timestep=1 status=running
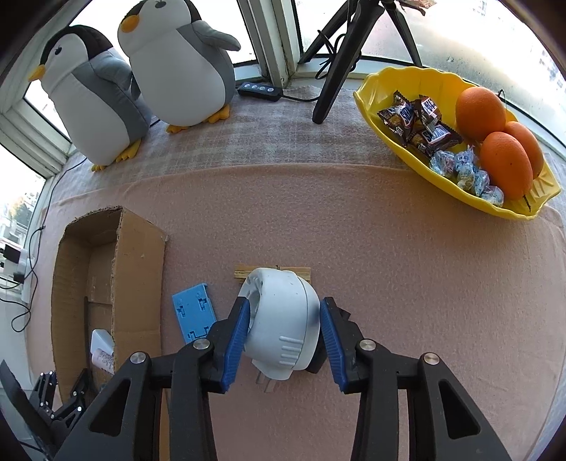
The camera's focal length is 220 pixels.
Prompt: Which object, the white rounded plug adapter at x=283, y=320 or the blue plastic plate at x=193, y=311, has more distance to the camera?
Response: blue plastic plate

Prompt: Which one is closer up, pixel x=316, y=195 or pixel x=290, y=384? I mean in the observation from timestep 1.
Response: pixel x=290, y=384

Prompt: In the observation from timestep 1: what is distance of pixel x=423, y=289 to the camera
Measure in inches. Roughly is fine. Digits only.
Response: 6

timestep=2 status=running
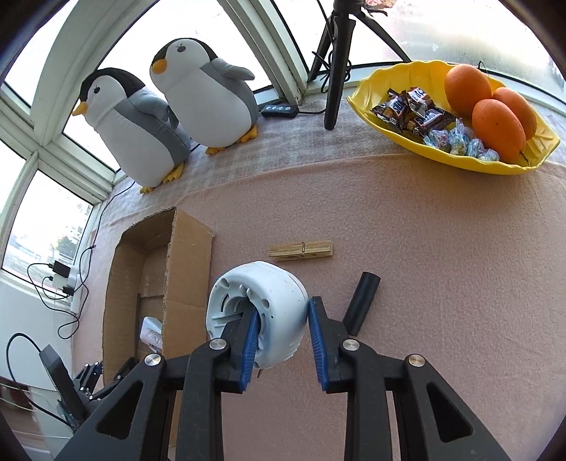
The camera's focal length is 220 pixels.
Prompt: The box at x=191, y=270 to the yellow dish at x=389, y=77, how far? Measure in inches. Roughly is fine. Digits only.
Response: 14

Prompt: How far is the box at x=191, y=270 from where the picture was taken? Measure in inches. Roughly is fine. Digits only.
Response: 8

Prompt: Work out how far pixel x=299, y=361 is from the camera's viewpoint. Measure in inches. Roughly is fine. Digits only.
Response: 7

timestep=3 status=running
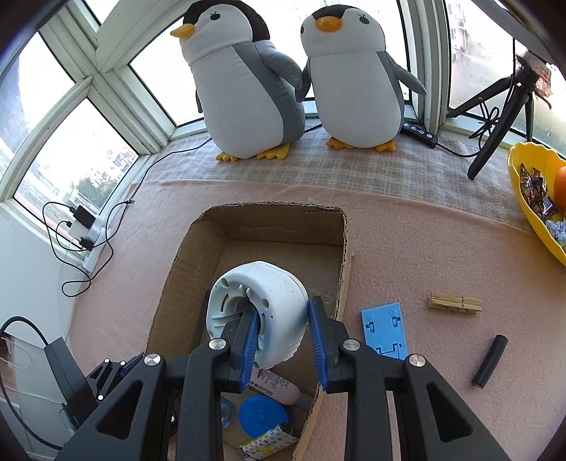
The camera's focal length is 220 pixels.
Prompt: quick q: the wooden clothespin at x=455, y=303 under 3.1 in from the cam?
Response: no

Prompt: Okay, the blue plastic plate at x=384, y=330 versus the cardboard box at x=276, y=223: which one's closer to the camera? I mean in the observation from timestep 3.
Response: blue plastic plate

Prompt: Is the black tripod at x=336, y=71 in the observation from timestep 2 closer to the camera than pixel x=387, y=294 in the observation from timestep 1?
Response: no

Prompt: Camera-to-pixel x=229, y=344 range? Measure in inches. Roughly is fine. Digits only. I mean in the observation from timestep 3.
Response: 3

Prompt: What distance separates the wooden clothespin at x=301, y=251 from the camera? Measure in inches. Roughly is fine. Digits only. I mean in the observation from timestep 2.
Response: 8

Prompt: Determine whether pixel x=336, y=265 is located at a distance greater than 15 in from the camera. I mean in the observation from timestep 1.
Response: no

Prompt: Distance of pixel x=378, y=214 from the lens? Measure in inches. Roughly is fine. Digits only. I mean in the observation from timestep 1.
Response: 7

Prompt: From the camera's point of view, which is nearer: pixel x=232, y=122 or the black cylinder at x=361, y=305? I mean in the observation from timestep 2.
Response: black cylinder at x=361, y=305

